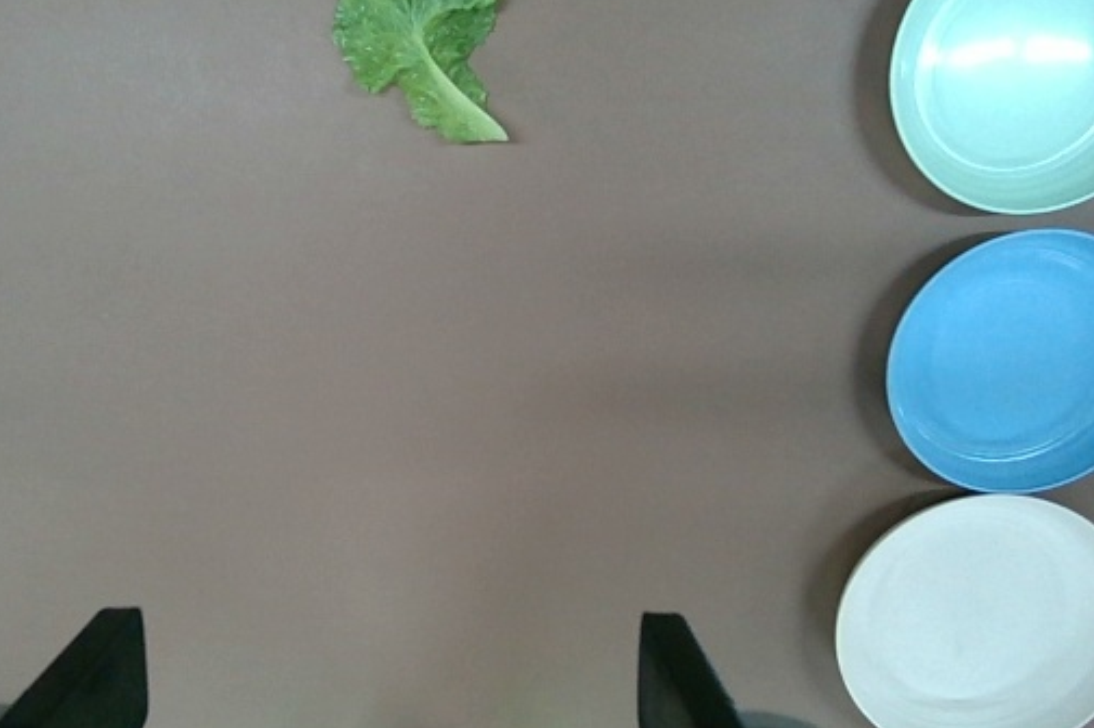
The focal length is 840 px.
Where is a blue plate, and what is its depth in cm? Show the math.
Pixel: (1008, 382)
Edge pixels: (1008, 235), (1008, 490)
Apparent size = 490 - 235 = 255 px
True size ~ 19.6 cm
Distance = focal length * true size / apparent size = 840 * 19.6 / 255 = 64.6 cm
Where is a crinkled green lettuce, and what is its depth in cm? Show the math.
Pixel: (417, 7)
Edge pixels: (334, 28), (492, 22)
Apparent size = sqrt((492 - 334)**2 + (28 - 22)**2) = 158 px
True size ~ 11.2 cm
Distance = focal length * true size / apparent size = 840 * 11.2 / 158 = 59.5 cm
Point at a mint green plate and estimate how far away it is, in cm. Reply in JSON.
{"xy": [1012, 42], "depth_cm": 56.5}
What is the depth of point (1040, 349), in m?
0.62
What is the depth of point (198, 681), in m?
0.73
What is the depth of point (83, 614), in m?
0.72
